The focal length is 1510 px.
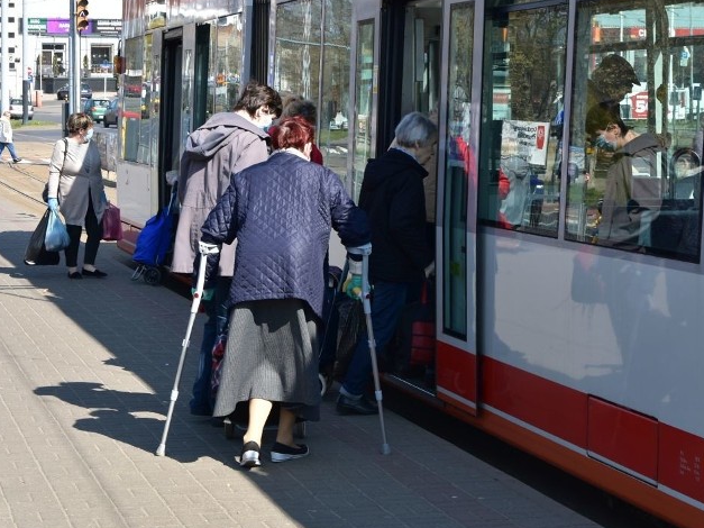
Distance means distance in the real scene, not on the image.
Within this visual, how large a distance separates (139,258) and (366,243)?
275 inches

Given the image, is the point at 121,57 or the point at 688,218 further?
the point at 121,57

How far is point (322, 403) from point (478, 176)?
90.9 inches

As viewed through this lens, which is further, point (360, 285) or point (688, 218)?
point (360, 285)

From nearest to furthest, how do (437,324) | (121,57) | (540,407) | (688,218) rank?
(688,218)
(540,407)
(437,324)
(121,57)

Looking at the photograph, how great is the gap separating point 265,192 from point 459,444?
202 centimetres

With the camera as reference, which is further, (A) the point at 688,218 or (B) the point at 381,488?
(B) the point at 381,488

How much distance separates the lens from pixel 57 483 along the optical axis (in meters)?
6.88

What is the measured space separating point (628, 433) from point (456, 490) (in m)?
1.27

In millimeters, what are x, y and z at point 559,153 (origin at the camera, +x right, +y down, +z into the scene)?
(879, -468, 6386)

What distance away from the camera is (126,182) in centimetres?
1664

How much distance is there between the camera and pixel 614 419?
592 centimetres

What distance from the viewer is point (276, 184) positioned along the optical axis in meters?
7.11

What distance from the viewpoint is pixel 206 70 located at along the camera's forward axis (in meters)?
13.3

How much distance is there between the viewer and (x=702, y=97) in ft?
17.3

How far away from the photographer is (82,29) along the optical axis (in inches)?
1220

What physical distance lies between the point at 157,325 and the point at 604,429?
21.4ft

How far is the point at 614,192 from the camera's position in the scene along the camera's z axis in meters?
5.91

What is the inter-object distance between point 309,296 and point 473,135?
1.12 m

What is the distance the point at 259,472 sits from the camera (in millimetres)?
7241

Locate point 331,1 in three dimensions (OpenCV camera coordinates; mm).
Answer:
(-128, -1658, 9581)

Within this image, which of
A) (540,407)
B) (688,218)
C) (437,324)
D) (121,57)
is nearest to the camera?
(688,218)

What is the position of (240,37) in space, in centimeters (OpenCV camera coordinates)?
(-87, -178, 1195)
